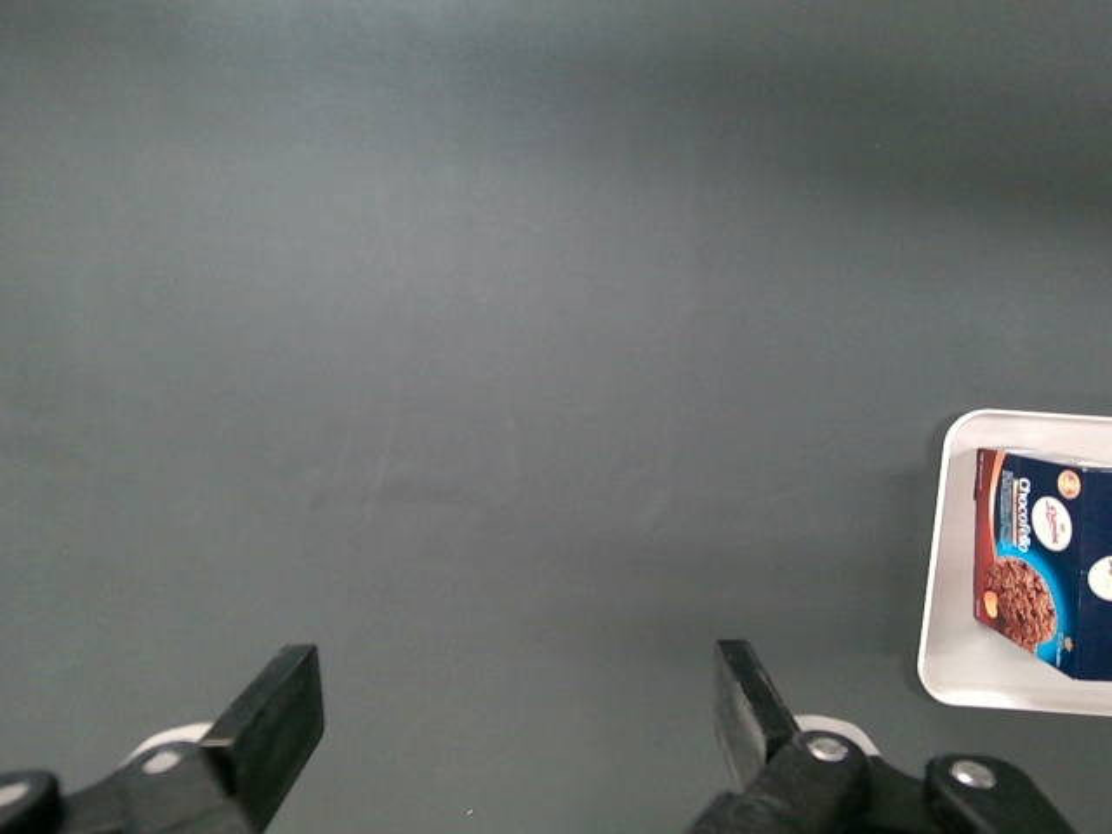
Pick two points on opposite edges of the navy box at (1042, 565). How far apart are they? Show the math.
Actual size: about 15.4 cm
Edges: (1042, 452), (1042, 659)
Apparent size = 659 - 452 = 207 px
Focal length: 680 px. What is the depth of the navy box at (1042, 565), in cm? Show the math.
Depth = focal length * actual size / apparent size = 680 * 15.4 / 207 = 50.6 cm
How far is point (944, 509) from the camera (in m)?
0.591
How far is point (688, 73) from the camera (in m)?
0.562
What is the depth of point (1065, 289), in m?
0.574
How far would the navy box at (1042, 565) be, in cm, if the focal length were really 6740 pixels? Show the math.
Depth = focal length * actual size / apparent size = 6740 * 15.4 / 207 = 501.4 cm
